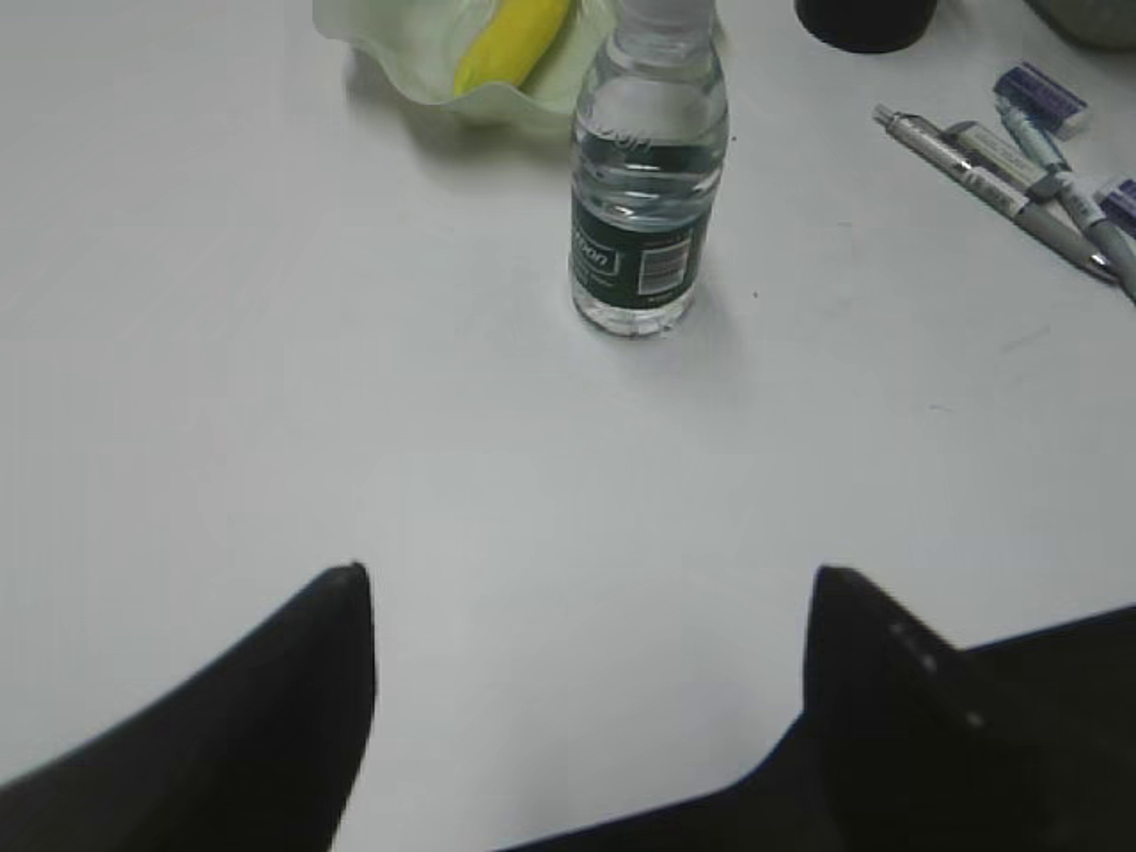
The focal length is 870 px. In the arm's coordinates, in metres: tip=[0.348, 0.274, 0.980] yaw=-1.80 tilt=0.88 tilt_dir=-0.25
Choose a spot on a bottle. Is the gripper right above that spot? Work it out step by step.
Bottle: at (650, 176)
Spot straight below the gripper: (562, 795)
Offset right in the image ≈ 0.028 m
Offset up in the image ≈ 0.190 m
Image right, in the arm's axes = (cos(yaw), sin(yaw)) = (cos(-1.80), sin(-1.80)) = (-0.227, -0.974)
Image up, in the arm's axes = (-sin(yaw), cos(yaw)) = (0.974, -0.227)
Move = offset right × image right + offset up × image up = 0.028 × (-0.227, -0.974) + 0.190 × (0.974, -0.227) = (0.179, -0.070) m
New position = tip + move = (0.348, 0.274) + (0.179, -0.070) = (0.527, 0.204) m
Distance to move = √(0.179² + (-0.070)²) = 0.192 m
Lined up (within 0.02 m)? 0.192 ≥ 0.02, so no
